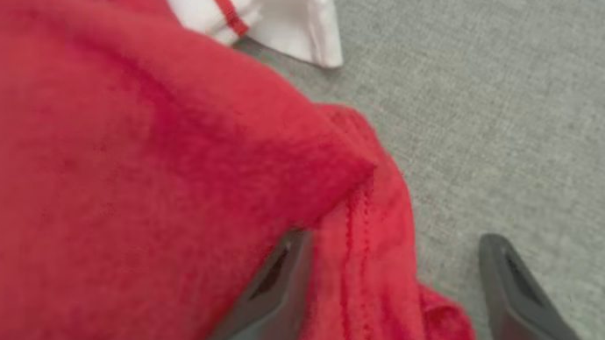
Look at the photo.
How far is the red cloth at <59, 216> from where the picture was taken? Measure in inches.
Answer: About 3.4 in.
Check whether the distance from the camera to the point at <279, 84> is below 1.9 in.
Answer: No.
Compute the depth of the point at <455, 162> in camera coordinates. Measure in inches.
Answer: It's roughly 4.2 in from the lens.
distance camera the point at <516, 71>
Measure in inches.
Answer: That's 4.8 in.
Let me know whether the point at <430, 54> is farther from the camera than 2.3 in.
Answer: Yes.
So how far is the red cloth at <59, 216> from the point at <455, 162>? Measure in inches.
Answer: I get 3.4 in.
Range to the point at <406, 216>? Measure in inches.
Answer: That's 3.9 in.
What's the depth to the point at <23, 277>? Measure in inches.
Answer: Its depth is about 3.2 in.
